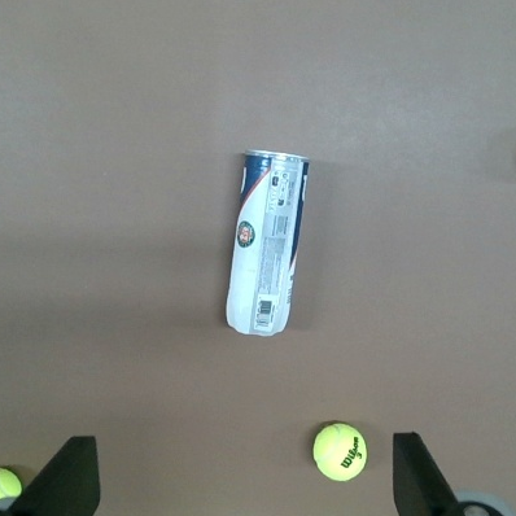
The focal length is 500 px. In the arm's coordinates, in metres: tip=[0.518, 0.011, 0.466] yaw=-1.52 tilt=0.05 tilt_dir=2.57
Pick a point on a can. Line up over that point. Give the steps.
Can: pixel (274, 179)
Going straight down, the gripper lands at: (276, 255)
Error right in the picture ≈ -0.003 m
Error up in the picture ≈ 0.083 m
Picture right, in the arm's axes = (cos(yaw), sin(yaw)) = (cos(-1.52), sin(-1.52)) = (0.051, -0.999)
Picture up, in the arm's axes = (-sin(yaw), cos(yaw)) = (0.999, 0.051)
Move = error right × picture right + error up × picture up = -0.003 × (0.051, -0.999) + 0.083 × (0.999, 0.051) = (0.083, 0.007) m
Goal = tip + move = (0.518, 0.011) + (0.083, 0.007) = (0.601, 0.018) m
Length of the move = √(0.083² + 0.007²) = 0.083 m
Lined up before the move (within 0.02 m)? 0.083 ≥ 0.02, so no
